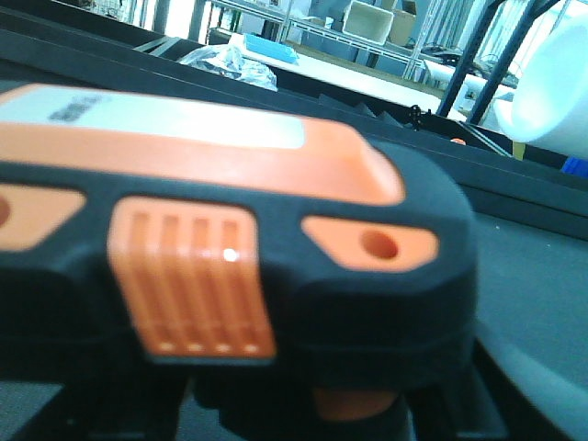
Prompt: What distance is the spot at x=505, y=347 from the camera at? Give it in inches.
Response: I'd say 3.3 inches.

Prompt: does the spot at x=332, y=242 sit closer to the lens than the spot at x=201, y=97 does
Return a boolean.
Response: True

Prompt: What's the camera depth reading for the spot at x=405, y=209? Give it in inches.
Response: It's about 2.6 inches away.

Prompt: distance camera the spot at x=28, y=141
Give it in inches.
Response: Approximately 2.7 inches.

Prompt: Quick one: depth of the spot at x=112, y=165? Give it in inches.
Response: 2.6 inches from the camera.

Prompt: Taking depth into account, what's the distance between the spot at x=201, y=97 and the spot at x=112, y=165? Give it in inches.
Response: Around 24.4 inches.

